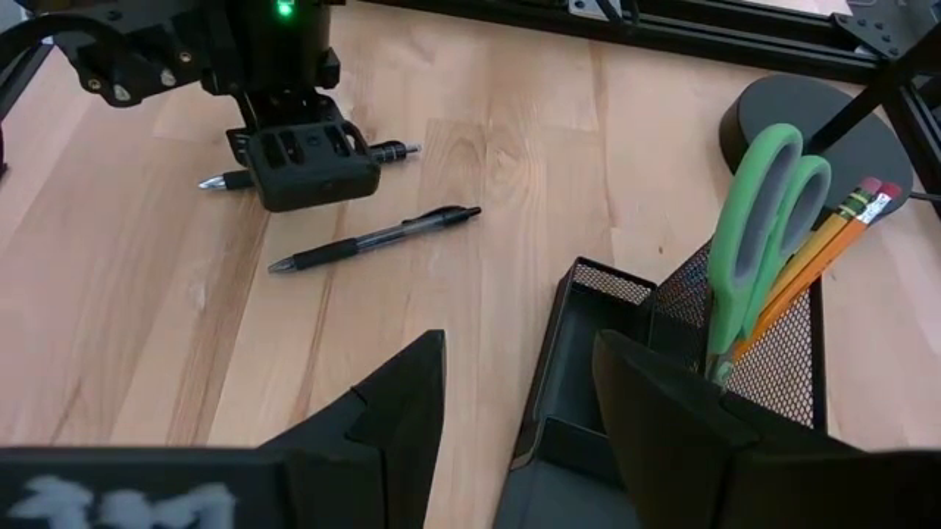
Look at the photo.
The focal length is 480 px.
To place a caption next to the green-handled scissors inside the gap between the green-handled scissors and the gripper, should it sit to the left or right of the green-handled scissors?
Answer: left
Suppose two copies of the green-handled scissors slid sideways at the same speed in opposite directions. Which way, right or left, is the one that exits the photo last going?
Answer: left
